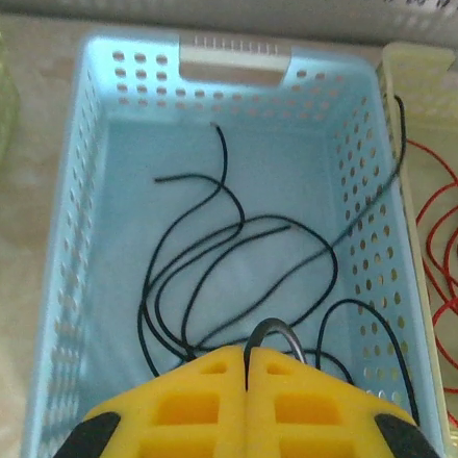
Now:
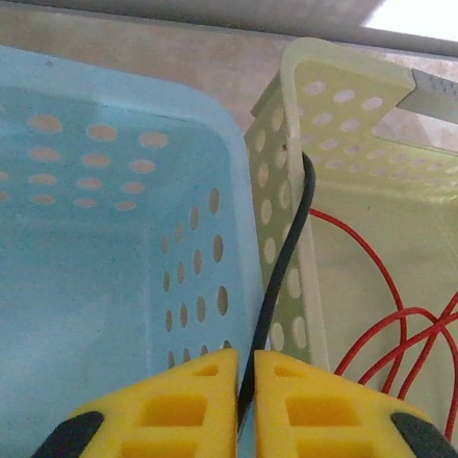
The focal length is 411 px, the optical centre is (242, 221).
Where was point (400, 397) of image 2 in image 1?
[453, 226]
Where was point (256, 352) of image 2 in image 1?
on the gripper
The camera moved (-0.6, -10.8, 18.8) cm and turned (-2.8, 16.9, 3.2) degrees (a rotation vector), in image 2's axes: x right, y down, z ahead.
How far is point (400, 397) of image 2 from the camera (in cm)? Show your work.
In image 1: (453, 226)
Lens distortion: small
Without the rotation = (453, 226) rotated by (2.8, -16.9, -3.2) degrees = (316, 199)
Disparity in y = 199 - 397 = -198 px
Pixels from centre = 199 - 221 = -22 px
Depth = (focal length × move down - pixels from centre × move ahead) / disparity = (411 × (-10.8) - (-22) × 18.8) / (-198) = (-4438.8 - (-413.6)) / (-198) = -4025.2 / (-198) = 20.3 cm
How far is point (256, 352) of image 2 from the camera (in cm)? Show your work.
In image 1: it moves with the camera, so can't triangulate
Depth ≈ 8.8 cm
